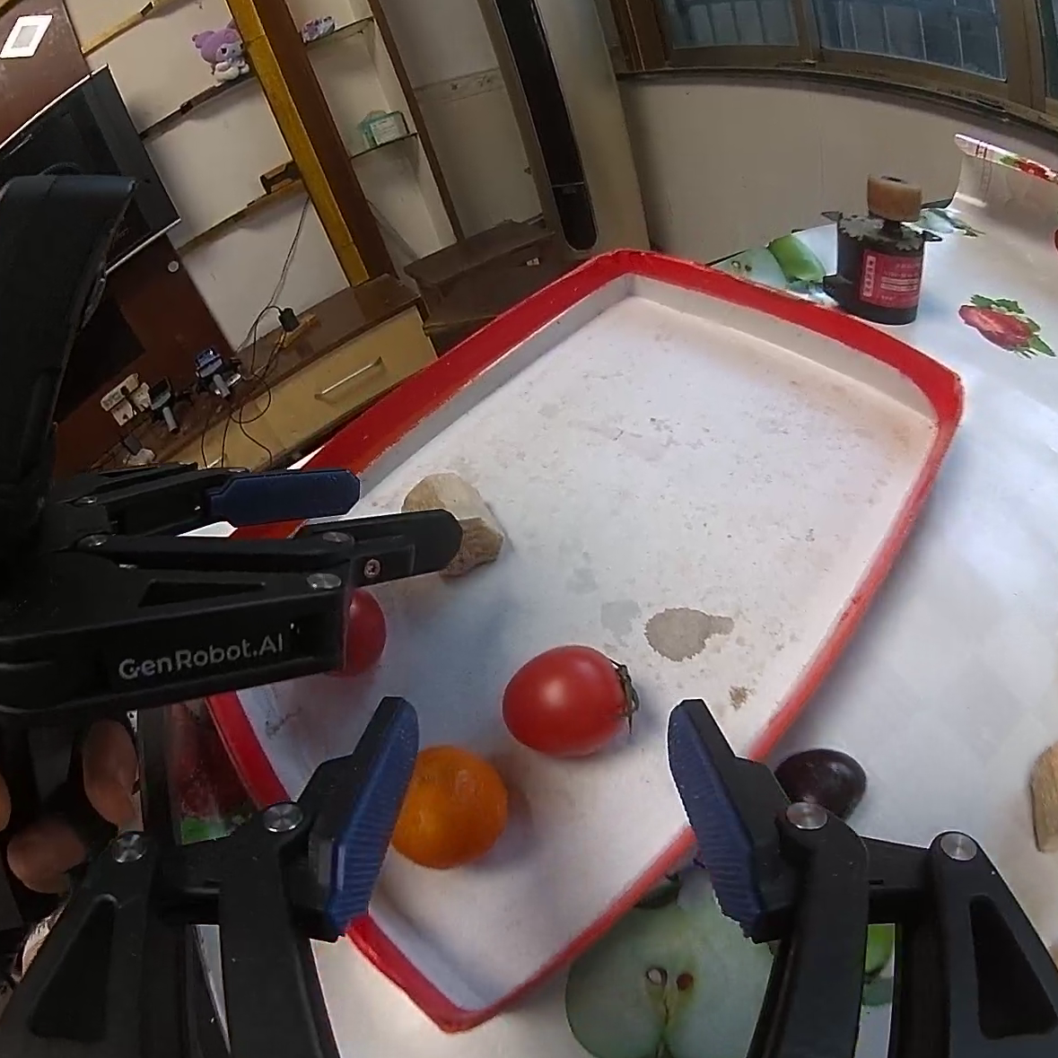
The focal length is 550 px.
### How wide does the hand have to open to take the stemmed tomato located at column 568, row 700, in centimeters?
Around 3.7 centimeters.

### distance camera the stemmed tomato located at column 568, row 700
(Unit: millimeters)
Around 144 millimeters.

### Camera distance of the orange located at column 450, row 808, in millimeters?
Around 129 millimeters.

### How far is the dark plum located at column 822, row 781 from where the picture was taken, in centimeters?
Around 12.0 centimeters.

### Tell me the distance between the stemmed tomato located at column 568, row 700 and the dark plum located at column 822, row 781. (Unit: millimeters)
Around 71 millimeters.

